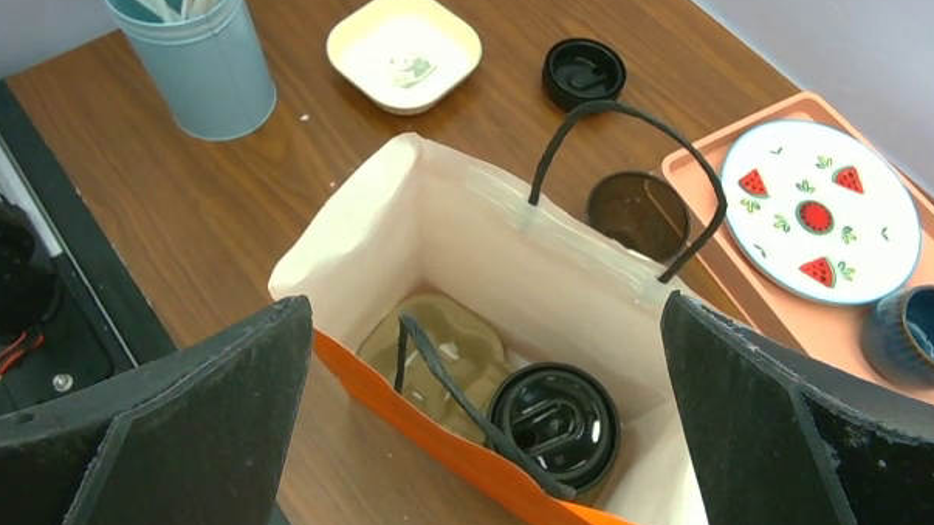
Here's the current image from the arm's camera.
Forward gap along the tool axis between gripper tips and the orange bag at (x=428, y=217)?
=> 0.182 m.
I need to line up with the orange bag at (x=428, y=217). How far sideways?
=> 0.040 m left.
